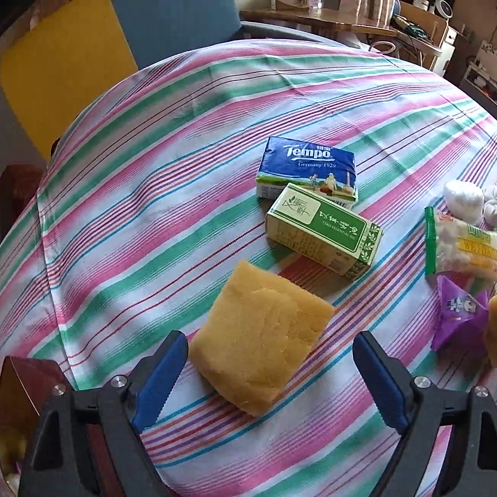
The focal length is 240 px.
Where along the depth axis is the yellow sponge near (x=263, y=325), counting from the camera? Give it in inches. 4 inches
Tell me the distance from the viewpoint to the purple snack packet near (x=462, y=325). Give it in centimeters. 11 centimeters
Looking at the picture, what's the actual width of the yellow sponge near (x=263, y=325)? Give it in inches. 2 inches
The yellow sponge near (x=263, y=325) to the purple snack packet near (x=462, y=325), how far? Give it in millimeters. 130 millimeters
